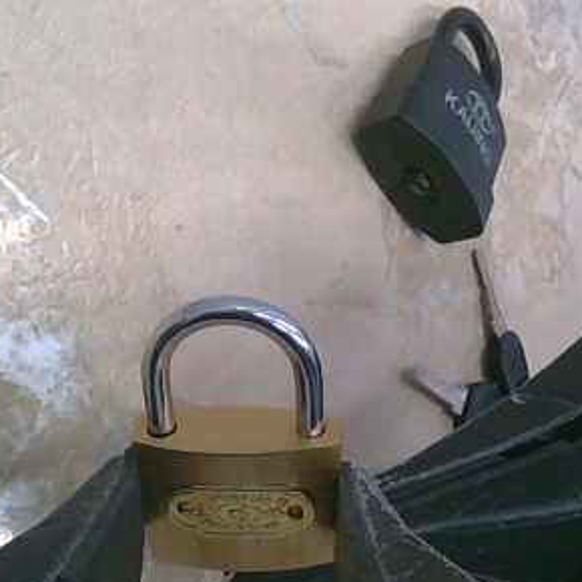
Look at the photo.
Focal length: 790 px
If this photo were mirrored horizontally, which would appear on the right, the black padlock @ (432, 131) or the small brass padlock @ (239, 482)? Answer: the small brass padlock
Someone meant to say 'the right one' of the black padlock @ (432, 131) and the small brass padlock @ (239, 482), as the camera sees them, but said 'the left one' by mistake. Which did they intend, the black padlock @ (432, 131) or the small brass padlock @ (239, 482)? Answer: the black padlock
